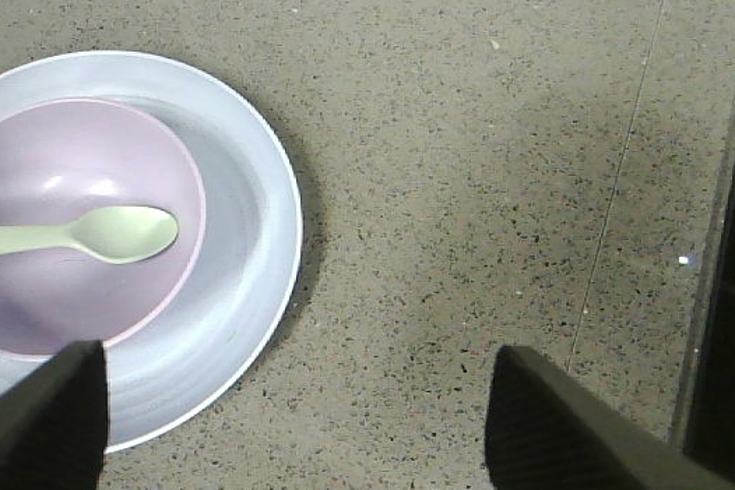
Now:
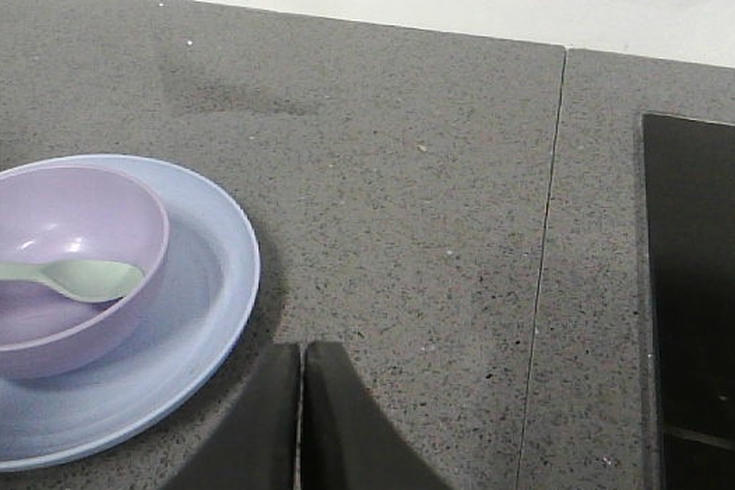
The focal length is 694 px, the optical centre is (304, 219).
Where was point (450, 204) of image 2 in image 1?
[517, 132]
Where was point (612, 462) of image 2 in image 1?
hidden
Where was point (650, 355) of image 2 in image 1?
[700, 352]
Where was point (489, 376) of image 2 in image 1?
hidden
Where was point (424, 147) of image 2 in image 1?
[496, 41]
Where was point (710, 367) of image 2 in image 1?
out of view
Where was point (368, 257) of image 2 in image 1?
[417, 202]
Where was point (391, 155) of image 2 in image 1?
[457, 51]
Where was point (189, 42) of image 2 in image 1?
out of view
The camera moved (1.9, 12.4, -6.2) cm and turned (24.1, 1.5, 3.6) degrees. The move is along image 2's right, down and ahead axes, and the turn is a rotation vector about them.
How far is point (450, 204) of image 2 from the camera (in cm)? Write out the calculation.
Match in image 1: (517, 132)
Lens distortion: small
With the camera's turn undone = (517, 132) rotated by (-24.1, -1.5, -3.6) degrees = (507, 417)
Shift in y = 417 - 204 = 213 px
Pixels from centre = 417 - 219 = 198 px
Depth = (focal length · move down - pixels from centre · move ahead) / shift = (694 · 12.4 - 198 · (-6.2)) / 213 = (8605.6 - (-1227.6)) / 213 = 9833.2 / 213 = 46.2 cm
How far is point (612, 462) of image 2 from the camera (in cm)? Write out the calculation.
Match in image 1: hidden, so can't triangulate
Depth by eye ≈ 32.0 cm
